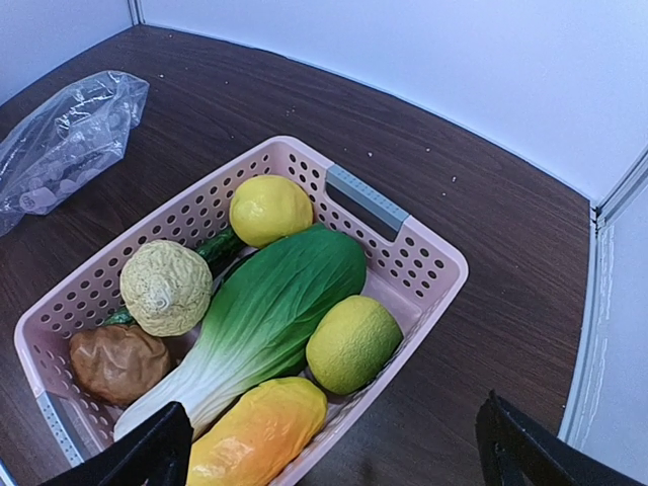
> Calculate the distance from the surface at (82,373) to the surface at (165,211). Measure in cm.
14.2 cm
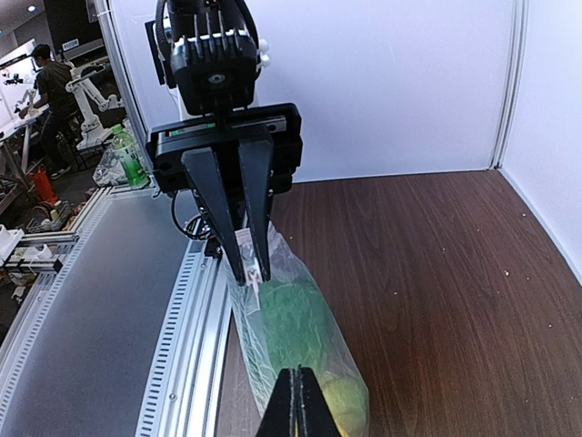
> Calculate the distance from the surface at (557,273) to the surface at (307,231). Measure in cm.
55.1 cm
